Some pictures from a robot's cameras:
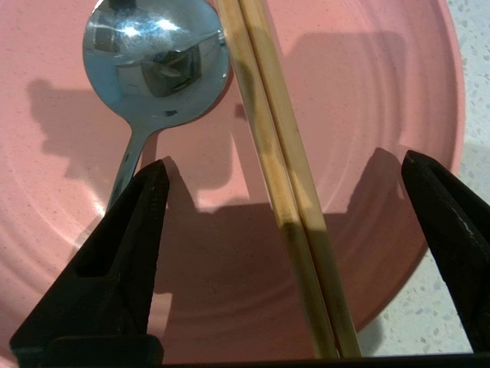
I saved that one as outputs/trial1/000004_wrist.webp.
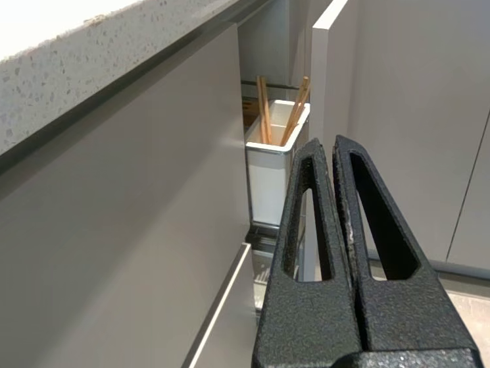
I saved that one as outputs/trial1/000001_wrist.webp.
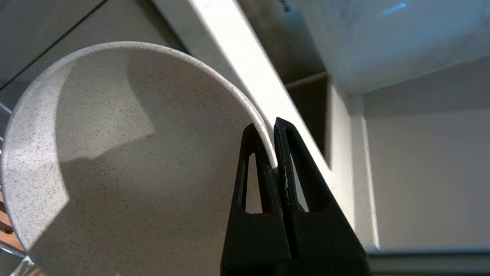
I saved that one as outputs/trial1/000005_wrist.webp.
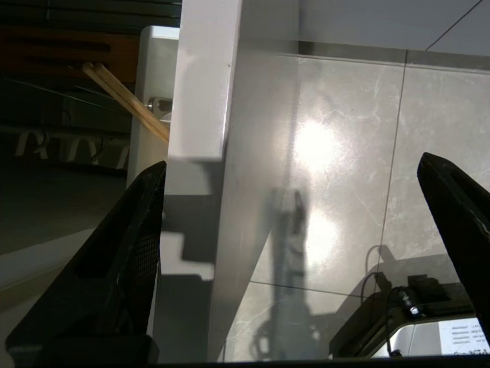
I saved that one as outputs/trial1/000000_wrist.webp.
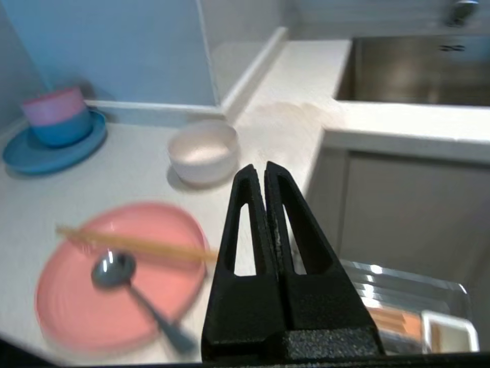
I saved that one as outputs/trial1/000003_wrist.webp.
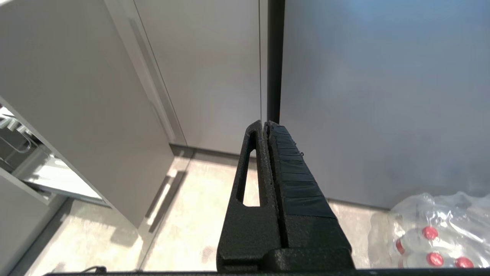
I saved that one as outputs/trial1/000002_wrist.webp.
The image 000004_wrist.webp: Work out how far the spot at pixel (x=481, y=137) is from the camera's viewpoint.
Estimated at 0.166 m.
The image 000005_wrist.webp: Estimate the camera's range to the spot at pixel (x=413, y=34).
The depth is 0.845 m.
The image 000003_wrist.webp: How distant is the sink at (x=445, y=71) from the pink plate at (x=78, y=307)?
Around 1.042 m, point to point.
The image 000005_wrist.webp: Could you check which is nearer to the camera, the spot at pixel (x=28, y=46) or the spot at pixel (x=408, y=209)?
The spot at pixel (x=28, y=46) is nearer.
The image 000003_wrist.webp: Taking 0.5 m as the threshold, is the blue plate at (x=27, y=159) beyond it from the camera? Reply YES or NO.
YES
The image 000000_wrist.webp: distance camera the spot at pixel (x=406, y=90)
0.771 m, roughly.
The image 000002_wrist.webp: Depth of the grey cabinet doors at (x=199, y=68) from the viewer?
Its depth is about 0.675 m.
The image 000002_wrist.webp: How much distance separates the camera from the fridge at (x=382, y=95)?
About 0.518 m.
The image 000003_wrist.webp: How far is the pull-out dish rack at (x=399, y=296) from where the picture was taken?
About 0.837 m.
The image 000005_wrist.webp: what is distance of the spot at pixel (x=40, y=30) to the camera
Depth: 0.366 m.
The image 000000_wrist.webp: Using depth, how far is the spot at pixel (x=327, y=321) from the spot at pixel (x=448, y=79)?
0.674 m
